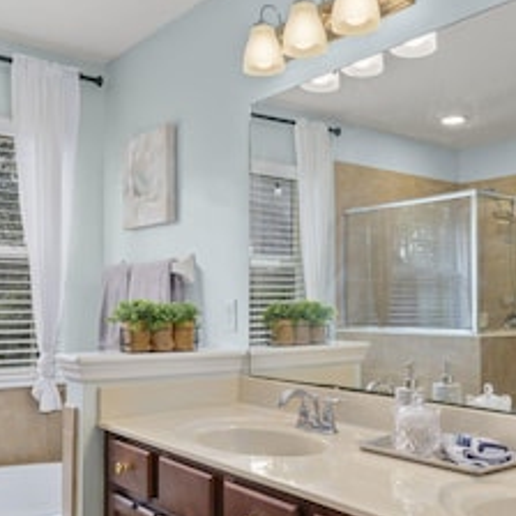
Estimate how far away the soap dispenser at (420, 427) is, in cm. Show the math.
Opposite edges: (413, 389), (413, 457)
True span ≈ 16.7 cm
Span in the image = 457 − 389 = 68 px
Focal length ≈ 650 px
Depth = focal length × true span / span in the image = 650 × 16.7 / 68 = 159.6 cm
